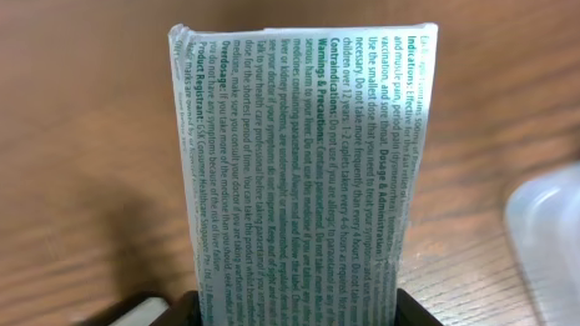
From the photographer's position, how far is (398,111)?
0.073 m

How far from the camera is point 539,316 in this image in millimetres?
195

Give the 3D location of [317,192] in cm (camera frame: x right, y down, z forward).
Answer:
(0.5, 0.6, 7.6)

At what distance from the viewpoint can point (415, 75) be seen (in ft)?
0.235

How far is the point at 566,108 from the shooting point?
0.196 m

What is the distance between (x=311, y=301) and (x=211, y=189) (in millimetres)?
30

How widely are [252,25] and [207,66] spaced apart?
15.4cm

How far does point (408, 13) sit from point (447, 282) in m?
0.137

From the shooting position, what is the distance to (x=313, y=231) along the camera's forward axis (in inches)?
3.05

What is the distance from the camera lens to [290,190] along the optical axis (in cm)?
7.6

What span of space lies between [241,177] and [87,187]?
7.23 inches

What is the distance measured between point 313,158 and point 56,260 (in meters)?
0.214

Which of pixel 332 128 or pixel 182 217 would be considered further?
pixel 182 217

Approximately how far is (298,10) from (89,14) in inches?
4.73

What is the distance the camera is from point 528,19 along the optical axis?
0.654ft

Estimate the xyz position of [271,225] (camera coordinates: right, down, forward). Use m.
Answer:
(-0.004, 0.012, 0.078)

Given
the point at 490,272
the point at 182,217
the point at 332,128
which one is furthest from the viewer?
the point at 182,217

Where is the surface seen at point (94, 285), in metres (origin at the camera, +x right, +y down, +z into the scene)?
(-0.110, 0.069, 0.225)

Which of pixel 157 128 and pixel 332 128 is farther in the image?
pixel 157 128

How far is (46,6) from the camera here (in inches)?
9.16

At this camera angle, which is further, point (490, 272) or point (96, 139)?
point (96, 139)

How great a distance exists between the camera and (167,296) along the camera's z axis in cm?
21.9

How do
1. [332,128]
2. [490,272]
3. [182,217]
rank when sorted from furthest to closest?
[182,217], [490,272], [332,128]
